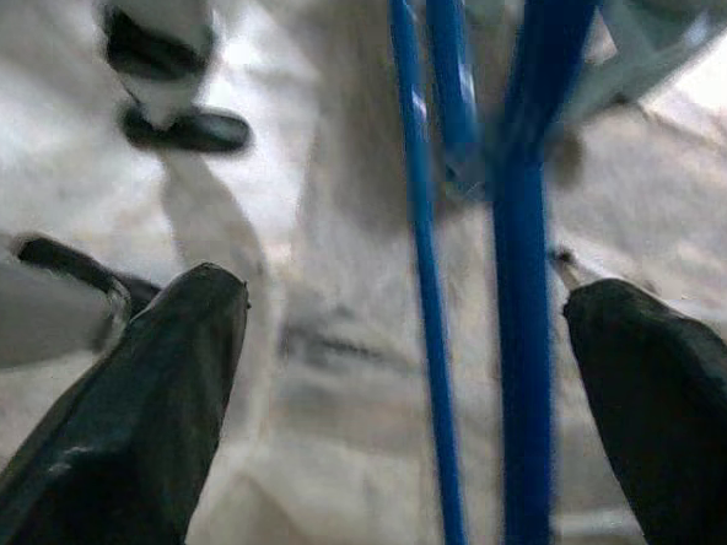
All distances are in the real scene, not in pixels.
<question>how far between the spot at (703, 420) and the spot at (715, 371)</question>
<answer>Approximately 0.7 centimeters</answer>
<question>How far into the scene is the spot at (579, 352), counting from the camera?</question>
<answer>Approximately 9.7 centimeters</answer>
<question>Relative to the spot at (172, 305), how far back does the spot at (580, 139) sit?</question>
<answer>Approximately 85.9 centimeters</answer>
